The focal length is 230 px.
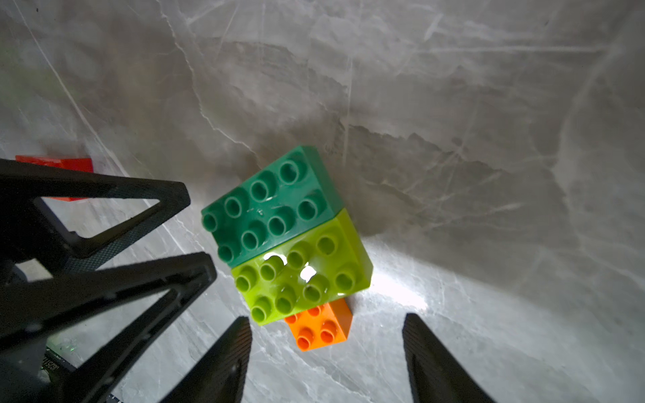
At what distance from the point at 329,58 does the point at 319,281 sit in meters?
0.104

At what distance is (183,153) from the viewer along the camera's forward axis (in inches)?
6.31

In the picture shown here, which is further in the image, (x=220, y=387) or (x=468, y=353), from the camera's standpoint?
(x=468, y=353)

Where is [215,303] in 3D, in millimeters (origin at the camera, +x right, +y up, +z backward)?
(-83, -76, -180)

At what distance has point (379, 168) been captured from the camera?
0.400 feet

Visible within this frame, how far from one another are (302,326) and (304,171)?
0.290 feet

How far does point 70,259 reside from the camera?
119mm

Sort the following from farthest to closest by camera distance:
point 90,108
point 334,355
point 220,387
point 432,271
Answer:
point 90,108 → point 334,355 → point 432,271 → point 220,387

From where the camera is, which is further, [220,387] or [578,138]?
[578,138]

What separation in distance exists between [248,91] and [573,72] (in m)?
0.154

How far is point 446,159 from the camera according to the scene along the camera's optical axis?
0.112 meters

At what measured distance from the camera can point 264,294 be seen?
0.112 m

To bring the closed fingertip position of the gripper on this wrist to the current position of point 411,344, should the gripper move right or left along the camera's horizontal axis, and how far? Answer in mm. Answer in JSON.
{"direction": "right", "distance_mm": 34}

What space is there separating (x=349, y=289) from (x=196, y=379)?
0.058 meters

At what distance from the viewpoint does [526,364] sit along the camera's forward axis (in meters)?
0.118

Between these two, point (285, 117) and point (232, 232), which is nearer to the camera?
point (232, 232)

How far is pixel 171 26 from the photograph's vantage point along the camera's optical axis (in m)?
0.144

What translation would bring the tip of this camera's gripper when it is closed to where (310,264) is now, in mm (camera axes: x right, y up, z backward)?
(-5, 24, -5)

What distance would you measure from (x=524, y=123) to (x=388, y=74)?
0.207 ft

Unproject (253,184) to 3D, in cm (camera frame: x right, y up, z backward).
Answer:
(-2.9, 0.6, -10.0)

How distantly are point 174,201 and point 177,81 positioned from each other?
7.6 cm

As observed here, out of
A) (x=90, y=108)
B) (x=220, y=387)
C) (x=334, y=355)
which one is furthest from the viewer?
(x=90, y=108)

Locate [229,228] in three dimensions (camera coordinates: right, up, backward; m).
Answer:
(-0.044, -0.013, -0.109)

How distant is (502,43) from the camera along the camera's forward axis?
9.7 cm

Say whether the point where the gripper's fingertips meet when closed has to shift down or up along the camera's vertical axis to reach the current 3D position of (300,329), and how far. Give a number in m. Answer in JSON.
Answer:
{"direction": "down", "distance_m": 0.020}

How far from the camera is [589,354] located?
0.109 meters

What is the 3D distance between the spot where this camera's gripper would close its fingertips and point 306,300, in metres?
0.013
